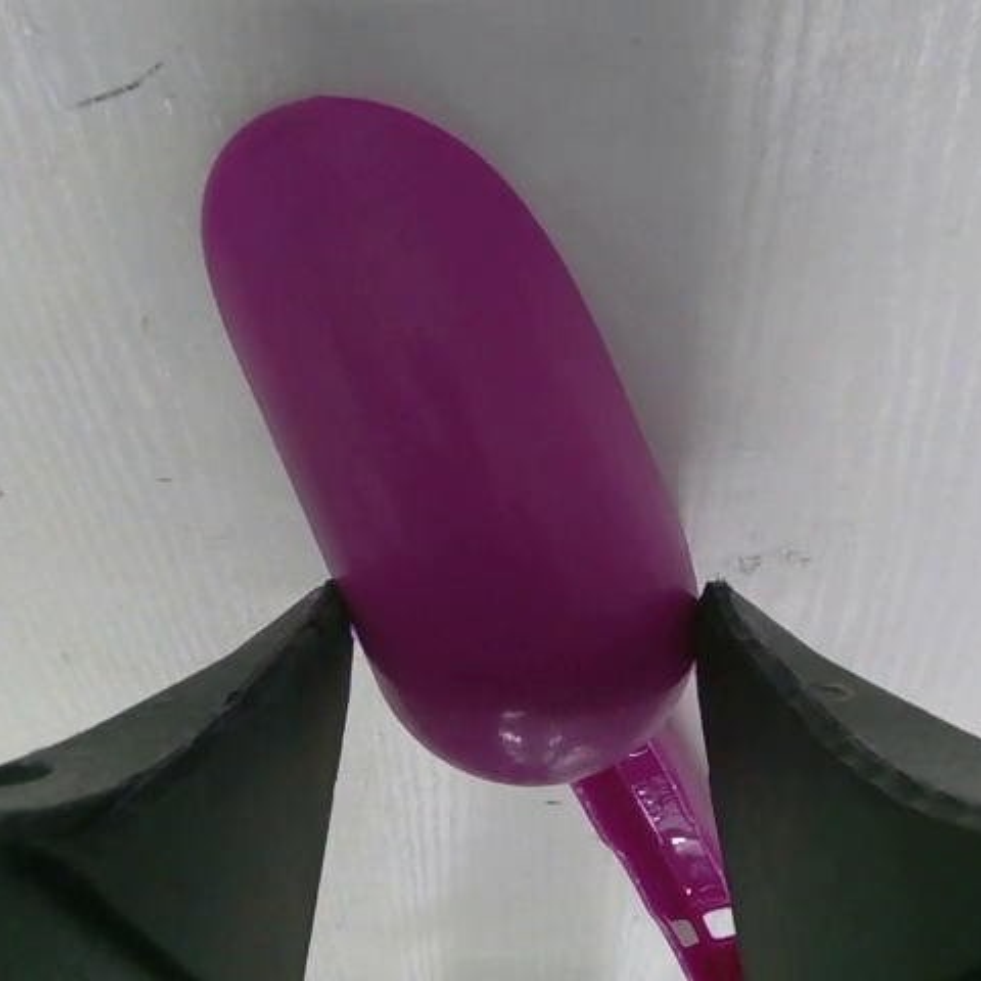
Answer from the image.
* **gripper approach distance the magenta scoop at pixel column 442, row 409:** 0.3 in
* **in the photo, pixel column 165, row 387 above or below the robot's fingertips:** above
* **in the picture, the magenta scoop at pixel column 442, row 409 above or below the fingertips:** above
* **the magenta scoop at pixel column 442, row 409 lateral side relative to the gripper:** left
